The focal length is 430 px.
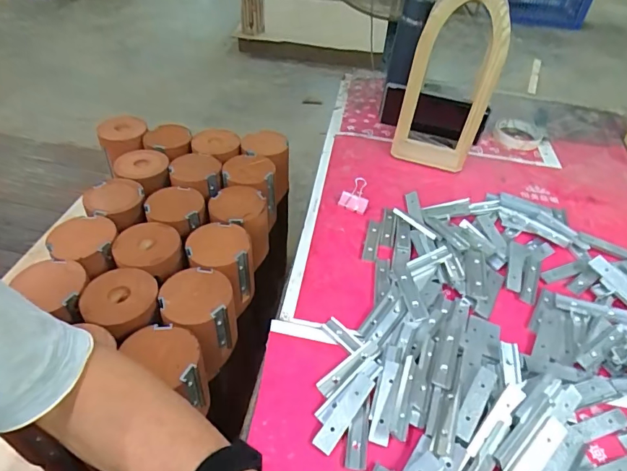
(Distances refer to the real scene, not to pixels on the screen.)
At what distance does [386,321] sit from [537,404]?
0.16 m

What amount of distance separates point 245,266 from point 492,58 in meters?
0.42

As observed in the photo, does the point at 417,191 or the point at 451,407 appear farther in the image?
the point at 417,191

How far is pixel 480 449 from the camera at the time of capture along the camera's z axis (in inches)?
14.83

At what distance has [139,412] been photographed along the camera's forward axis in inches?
11.22

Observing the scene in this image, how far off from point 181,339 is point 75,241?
20.6 cm

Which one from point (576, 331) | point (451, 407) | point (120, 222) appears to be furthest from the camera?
point (120, 222)

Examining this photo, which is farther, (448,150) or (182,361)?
(448,150)

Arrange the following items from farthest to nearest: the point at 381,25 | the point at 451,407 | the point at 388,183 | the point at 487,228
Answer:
the point at 381,25 → the point at 388,183 → the point at 487,228 → the point at 451,407

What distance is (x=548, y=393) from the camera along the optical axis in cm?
41.2

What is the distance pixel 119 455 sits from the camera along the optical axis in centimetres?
27.9

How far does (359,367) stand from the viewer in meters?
0.43

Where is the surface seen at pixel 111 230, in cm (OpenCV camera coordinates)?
(-25.2, -0.6, 53.8)

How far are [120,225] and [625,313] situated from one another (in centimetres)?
63.2

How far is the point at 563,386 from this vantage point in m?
0.42

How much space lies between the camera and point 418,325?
474 millimetres

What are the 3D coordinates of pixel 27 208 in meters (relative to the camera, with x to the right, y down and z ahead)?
(-0.977, -0.093, 1.474)

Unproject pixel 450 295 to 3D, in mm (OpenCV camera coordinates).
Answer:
(165, 73, 518)

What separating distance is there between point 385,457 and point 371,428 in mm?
26

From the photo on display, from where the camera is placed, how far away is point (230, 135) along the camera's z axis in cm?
71.7

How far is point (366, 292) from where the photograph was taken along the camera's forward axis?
522mm

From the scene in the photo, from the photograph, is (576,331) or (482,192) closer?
(576,331)

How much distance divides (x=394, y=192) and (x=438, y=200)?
6.7cm
